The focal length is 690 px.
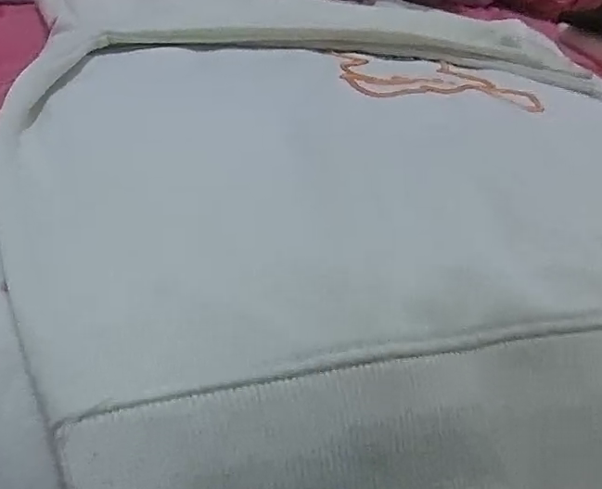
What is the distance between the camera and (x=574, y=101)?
18.42 inches

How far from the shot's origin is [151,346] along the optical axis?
17.0 centimetres

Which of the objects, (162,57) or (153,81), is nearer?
(153,81)

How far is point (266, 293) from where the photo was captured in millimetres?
192

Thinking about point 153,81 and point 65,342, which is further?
point 153,81

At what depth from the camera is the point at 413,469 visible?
17.3 centimetres

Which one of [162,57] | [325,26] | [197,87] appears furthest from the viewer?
[325,26]

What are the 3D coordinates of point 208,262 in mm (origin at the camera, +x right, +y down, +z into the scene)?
(-27, 5, 201)

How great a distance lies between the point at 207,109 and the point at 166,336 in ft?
0.549

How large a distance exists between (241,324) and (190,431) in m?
0.035

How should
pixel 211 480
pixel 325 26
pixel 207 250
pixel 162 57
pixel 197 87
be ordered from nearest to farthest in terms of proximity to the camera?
pixel 211 480
pixel 207 250
pixel 197 87
pixel 162 57
pixel 325 26

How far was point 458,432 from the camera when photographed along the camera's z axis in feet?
0.588

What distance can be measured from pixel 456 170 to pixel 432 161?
11mm

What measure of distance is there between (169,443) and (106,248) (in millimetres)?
70

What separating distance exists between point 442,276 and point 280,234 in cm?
5.2

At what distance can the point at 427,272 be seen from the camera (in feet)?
0.686

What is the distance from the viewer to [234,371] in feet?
0.554

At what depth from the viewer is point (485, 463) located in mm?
180

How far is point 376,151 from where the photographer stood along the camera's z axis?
29.6 cm

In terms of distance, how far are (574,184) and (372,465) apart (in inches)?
7.65

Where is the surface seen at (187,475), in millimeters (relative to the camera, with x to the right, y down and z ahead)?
(-25, 53, 152)

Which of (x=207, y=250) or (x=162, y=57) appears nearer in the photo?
(x=207, y=250)

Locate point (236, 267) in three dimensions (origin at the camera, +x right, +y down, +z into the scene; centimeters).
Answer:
(-1.9, 0.7, 20.0)
